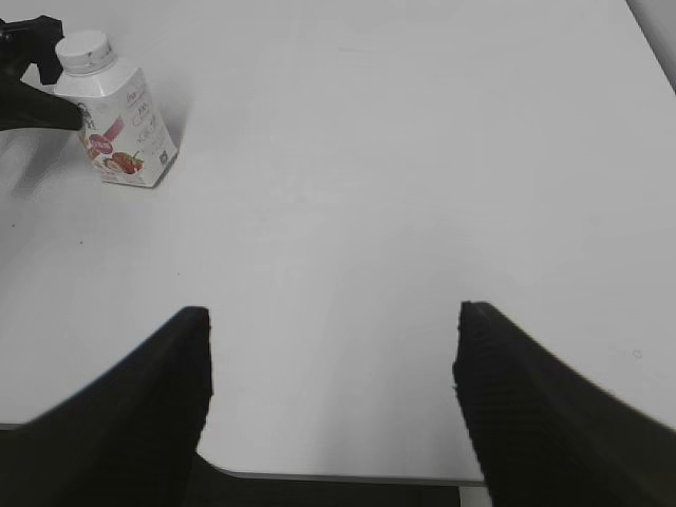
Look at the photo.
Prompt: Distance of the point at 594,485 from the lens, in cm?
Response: 6.3cm

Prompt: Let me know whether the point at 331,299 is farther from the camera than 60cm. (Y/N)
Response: N

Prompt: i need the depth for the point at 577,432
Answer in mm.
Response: 71mm

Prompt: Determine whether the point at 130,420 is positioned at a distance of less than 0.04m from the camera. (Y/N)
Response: N

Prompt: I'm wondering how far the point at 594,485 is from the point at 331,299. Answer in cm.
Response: 33.8cm

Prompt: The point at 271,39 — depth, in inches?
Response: 23.9in

